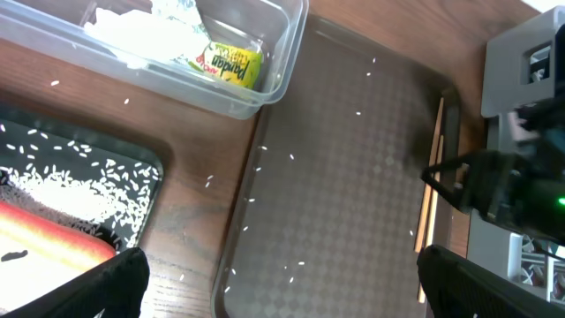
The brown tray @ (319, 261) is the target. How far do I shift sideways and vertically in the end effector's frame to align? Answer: It's 4.1 centimetres to the right and 18.9 centimetres down.
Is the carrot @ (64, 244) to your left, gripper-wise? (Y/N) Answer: Y
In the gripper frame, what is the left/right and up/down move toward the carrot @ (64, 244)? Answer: In the end effector's frame, pointing the fingers straight at the carrot @ (64, 244) calls for a shift of 19.2 centimetres to the left and 10.3 centimetres down.
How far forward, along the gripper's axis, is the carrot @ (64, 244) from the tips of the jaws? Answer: Around 11.9 centimetres to go.
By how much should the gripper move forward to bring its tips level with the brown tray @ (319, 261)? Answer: 18.5 centimetres more.
